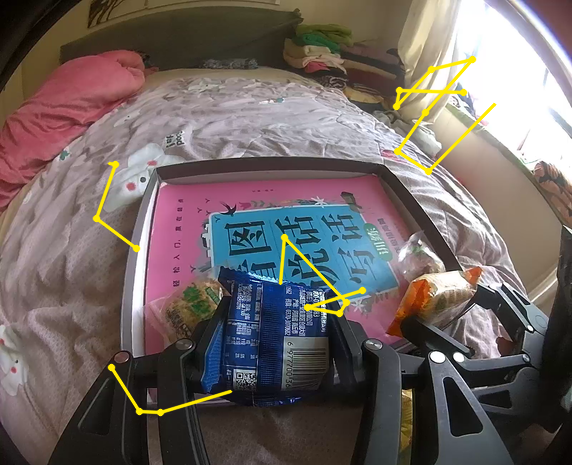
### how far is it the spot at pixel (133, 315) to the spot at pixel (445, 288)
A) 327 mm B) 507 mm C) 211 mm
C) 211 mm

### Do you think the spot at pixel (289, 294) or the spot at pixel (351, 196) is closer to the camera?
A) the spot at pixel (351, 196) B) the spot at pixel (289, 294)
B) the spot at pixel (289, 294)

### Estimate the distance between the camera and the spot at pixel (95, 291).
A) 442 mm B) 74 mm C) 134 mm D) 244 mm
C) 134 mm

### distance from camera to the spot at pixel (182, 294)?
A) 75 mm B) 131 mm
B) 131 mm

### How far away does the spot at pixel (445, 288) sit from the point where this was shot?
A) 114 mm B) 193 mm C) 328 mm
A) 114 mm

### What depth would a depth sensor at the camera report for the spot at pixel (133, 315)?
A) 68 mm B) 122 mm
B) 122 mm

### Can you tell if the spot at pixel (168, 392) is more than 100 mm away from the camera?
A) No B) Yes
A) No

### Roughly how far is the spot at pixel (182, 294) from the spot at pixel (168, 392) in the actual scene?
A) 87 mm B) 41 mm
A) 87 mm

